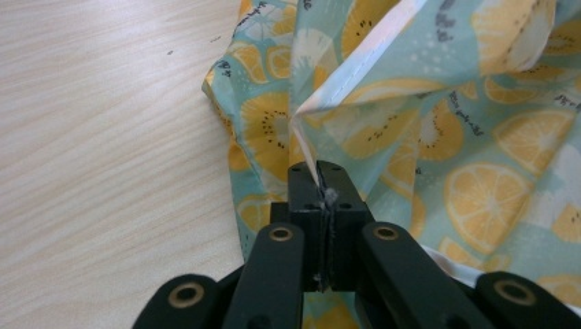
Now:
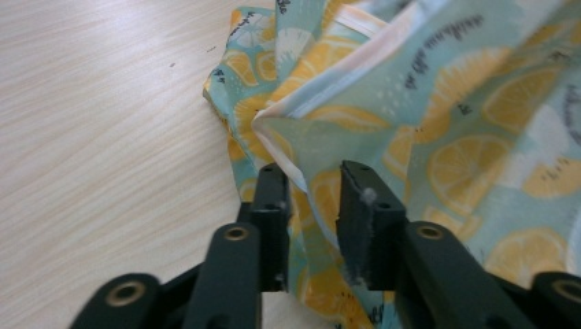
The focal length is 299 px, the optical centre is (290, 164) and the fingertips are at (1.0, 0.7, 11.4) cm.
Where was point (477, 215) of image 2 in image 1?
[504, 254]
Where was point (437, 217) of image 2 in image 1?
[454, 250]
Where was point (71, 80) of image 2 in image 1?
[53, 59]
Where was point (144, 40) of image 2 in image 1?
[140, 22]
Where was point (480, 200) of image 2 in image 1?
[502, 238]
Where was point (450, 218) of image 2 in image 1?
[467, 254]
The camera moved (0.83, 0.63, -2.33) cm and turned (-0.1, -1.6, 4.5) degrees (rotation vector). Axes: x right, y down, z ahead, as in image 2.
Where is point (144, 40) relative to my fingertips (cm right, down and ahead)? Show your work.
Match in image 1: (140, 22)
Lens distortion: small
With the camera's turn undone = (140, 22) rotated by (0.1, 1.6, -4.5) degrees = (140, 35)
Disparity in y = 35 - 40 = -5 px, too small to triangulate
Depth ~ 25.1 cm
Right of the camera ~ -12.4 cm
Down from the camera ~ -10.6 cm
From the fingertips = (right, down, depth) - fingertips = (-12.4, -10.6, 25.1) - (1.0, 0.7, 11.4) = (-13.4, -11.3, 13.7) cm
Between the fingers? no
